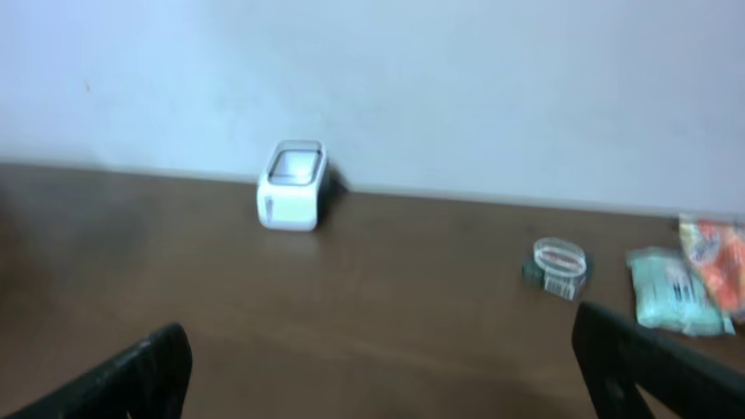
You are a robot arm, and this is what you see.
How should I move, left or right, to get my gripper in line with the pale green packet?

Right

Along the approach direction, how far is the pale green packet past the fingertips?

21.9 centimetres

